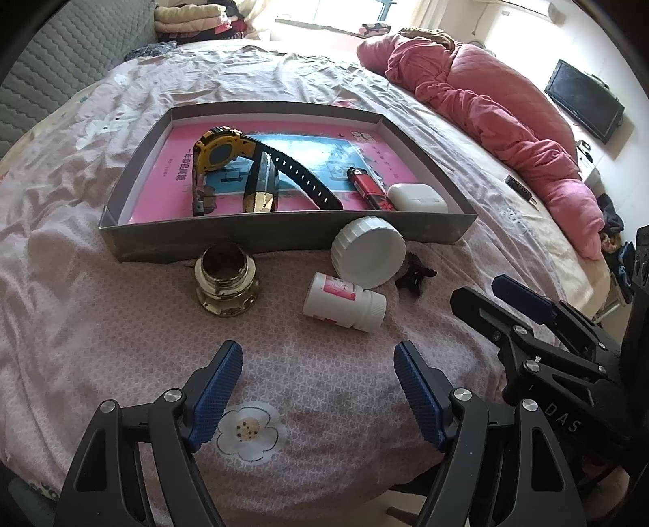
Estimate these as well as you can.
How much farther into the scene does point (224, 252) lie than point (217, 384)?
5.5 cm.
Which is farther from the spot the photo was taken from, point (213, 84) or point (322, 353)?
Point (213, 84).
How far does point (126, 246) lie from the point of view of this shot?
12.3 cm.
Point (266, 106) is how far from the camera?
26.4 cm.
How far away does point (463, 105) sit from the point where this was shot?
54.8 cm.
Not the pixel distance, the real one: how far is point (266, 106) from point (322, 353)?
30.2 cm.
